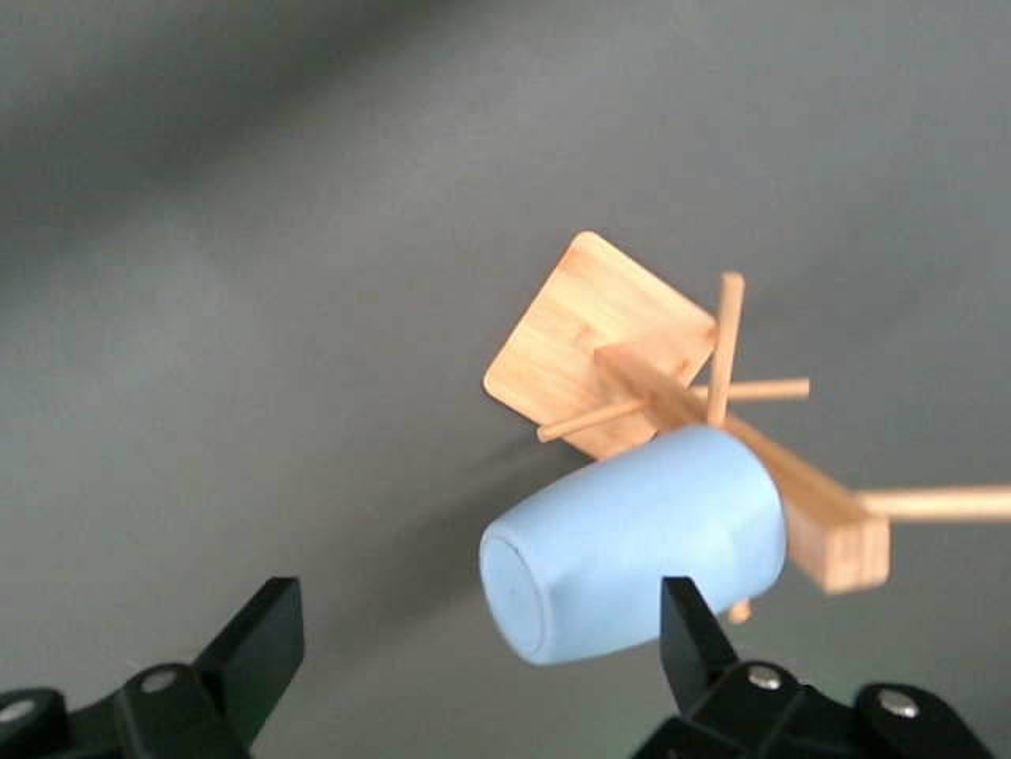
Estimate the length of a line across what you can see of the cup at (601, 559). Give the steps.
Actual span ≈ 12.0 cm
Edges: (488, 607), (774, 488)
Span in the image = √((774 − 488)² + (607 − 488)²) = 310 px
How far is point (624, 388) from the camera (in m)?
0.432
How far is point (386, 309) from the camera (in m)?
0.500
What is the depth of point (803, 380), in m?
0.538
